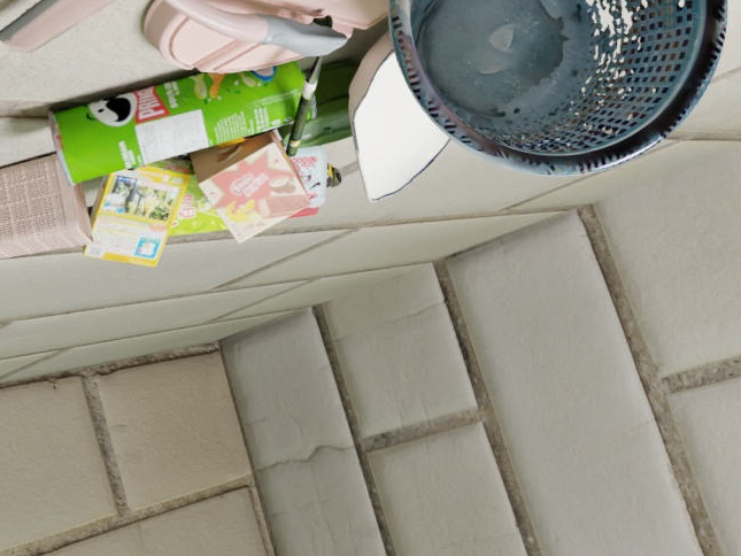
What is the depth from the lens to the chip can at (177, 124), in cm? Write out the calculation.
Edges: (56, 151), (303, 83)
True size across the view ≈ 23.5 cm
Apparent size = sqrt((303 - 56)^2 + (151 - 83)^2) = 256 px
Focal length ≈ 1050 px
Depth = focal length * true size / apparent size = 1050 * 23.5 / 256 = 96.4 cm
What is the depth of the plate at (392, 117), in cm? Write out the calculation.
Edges: (360, 62), (423, 171)
True size across the view ≈ 12.5 cm
Apparent size = sqrt((423 - 360)^2 + (171 - 62)^2) = 126 px
Depth = focal length * true size / apparent size = 1050 * 12.5 / 126 = 104.2 cm
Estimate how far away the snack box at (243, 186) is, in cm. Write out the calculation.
Edges: (212, 147), (257, 235)
True size across the view ≈ 10.7 cm
Apparent size = sqrt((257 - 212)^2 + (235 - 147)^2) = 99 px
Depth = focal length * true size / apparent size = 1050 * 10.7 / 99 = 113.5 cm
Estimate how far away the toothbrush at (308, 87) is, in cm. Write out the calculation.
Edges: (326, 15), (289, 156)
True size across the view ≈ 12.6 cm
Apparent size = sqrt((326 - 289)^2 + (156 - 15)^2) = 146 px
Depth = focal length * true size / apparent size = 1050 * 12.6 / 146 = 90.6 cm
